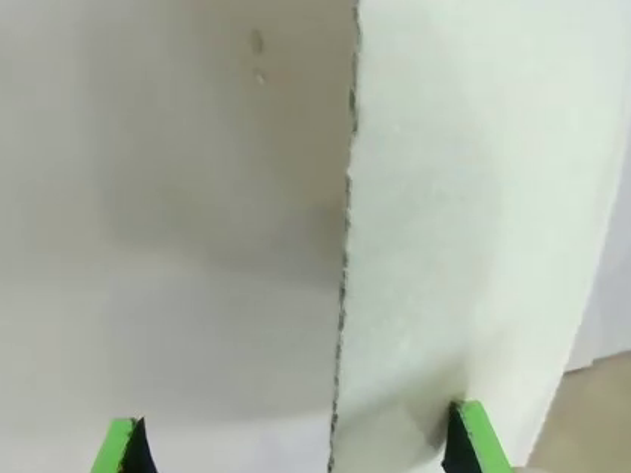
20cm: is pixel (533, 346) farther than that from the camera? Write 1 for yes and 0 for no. 0
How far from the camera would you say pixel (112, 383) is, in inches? About 10in from the camera.
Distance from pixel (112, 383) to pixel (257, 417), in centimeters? About 8cm, straight-line.
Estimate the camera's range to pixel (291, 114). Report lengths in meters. 0.23m.
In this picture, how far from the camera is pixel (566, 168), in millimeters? 141mm from the camera.
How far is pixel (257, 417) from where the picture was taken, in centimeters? Around 30cm.
